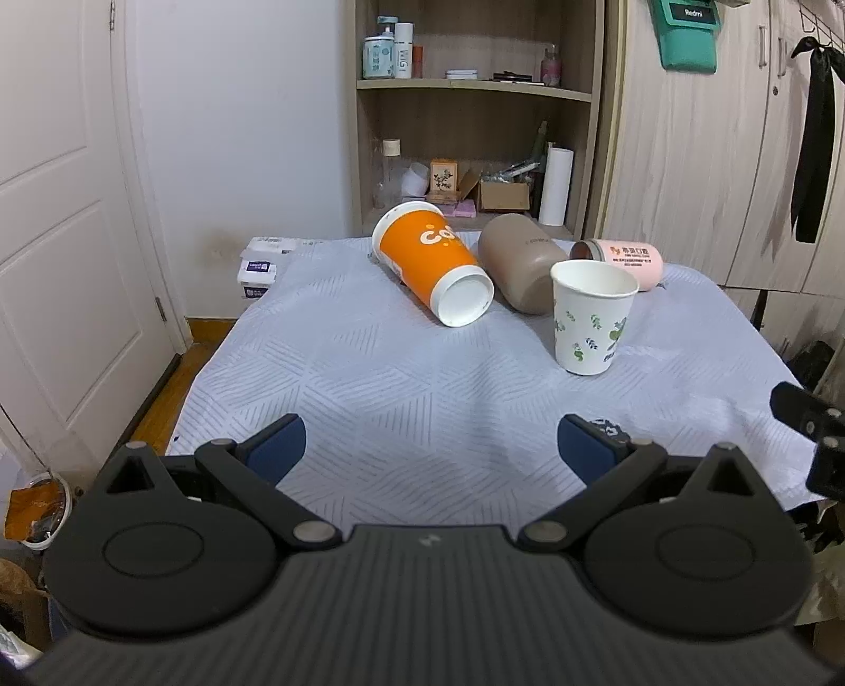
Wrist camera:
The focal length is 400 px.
Between the orange paper cup at x=415, y=241 and the white paper cup at x=600, y=303, the more distant from the lens is the orange paper cup.
To fit around the orange paper cup at x=415, y=241, the fingers should spread sixty-eight millimetres.
The segment joining the white paper cup at x=600, y=303 and the pink cup at x=640, y=260 has a length of one hundred eighty-eight millimetres.
